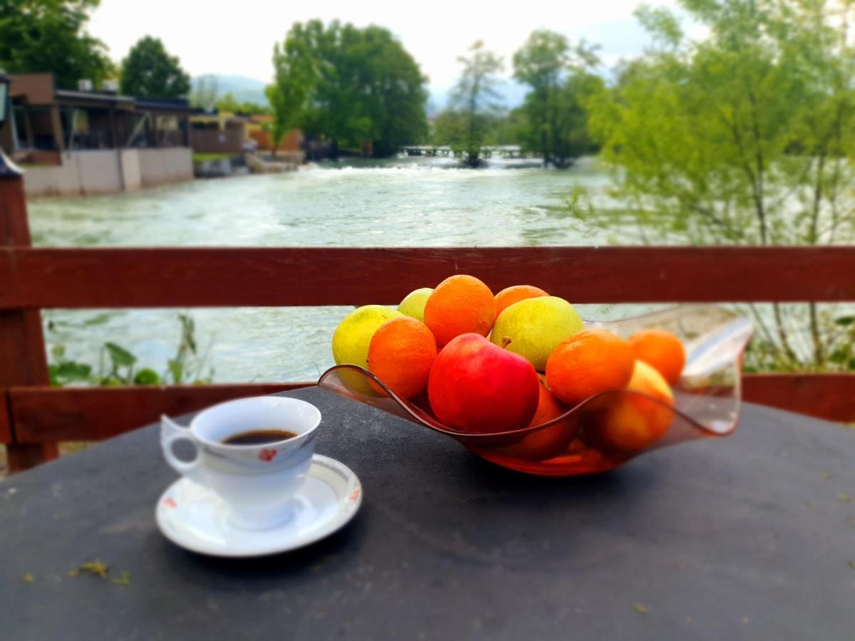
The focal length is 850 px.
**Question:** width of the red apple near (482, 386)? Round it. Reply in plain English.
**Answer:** The red apple near (482, 386): about 8 centimeters.

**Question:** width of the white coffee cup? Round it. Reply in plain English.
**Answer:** The white coffee cup: about 10 centimeters.

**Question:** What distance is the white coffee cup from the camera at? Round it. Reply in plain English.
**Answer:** I'd estimate 58 centimeters.

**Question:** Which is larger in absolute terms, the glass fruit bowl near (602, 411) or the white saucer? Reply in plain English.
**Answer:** It'd be the glass fruit bowl.

